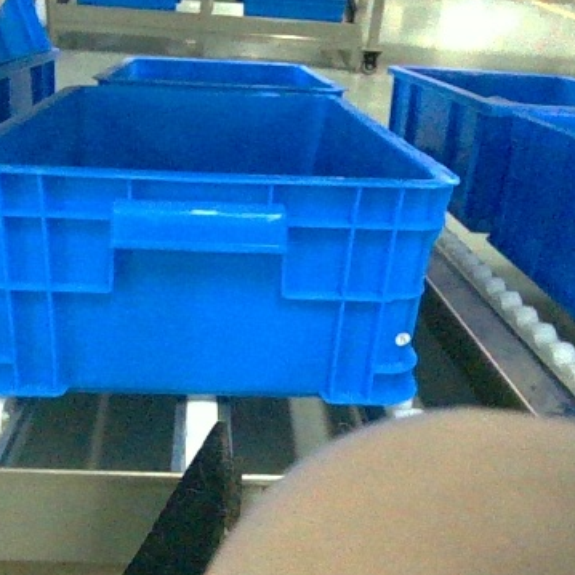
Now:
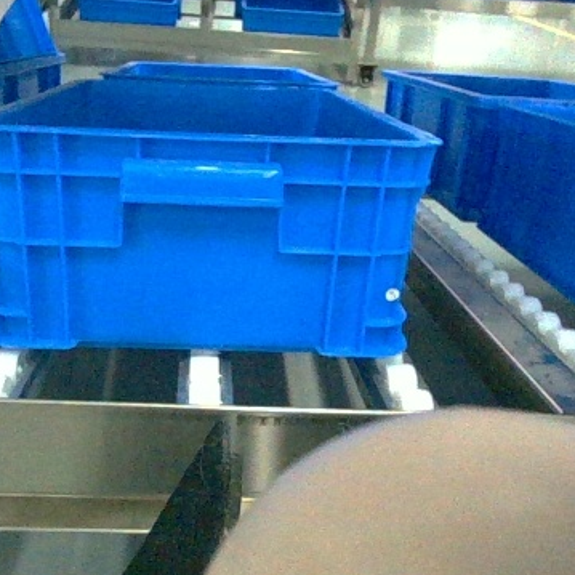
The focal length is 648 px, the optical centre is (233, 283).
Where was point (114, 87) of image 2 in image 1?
[109, 94]
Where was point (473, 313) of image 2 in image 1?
[487, 351]
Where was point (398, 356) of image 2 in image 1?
[407, 402]
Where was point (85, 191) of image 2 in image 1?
[73, 234]
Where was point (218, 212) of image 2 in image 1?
[216, 255]
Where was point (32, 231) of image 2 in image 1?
[17, 275]
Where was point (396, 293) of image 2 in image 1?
[407, 338]
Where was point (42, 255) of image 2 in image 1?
[27, 300]
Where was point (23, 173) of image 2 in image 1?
[5, 216]
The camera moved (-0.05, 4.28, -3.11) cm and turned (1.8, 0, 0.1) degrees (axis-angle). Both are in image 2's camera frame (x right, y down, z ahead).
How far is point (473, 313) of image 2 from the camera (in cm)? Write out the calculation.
In image 1: (487, 351)
Lens distortion: small
Corrected for the turn = (487, 351) rotated by (-1.8, 0, -0.1) degrees = (488, 371)
Parallax in y = 371 - 313 = 58 px
Pixels from centre = 371 - 283 = 88 px
Depth = (focal length * move down - pixels from centre * move ahead) / parallax = (648 * 4.28 - 88 * (-3.11)) / 58 = (2773.44 - (-273.68)) / 58 = 3047.12 / 58 = 52.5 cm
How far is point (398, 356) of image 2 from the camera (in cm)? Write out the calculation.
In image 1: (407, 402)
Lens distortion: small
Corrected for the turn = (407, 402) rotated by (-1.8, 0, -0.1) degrees = (408, 423)
Parallax in y = 423 - 356 = 67 px
Pixels from centre = 423 - 283 = 140 px
Depth = (focal length * move down - pixels from centre * move ahead) / parallax = (648 * 4.28 - 140 * (-3.11)) / 67 = (2773.44 - (-435.4)) / 67 = 3208.84 / 67 = 47.9 cm
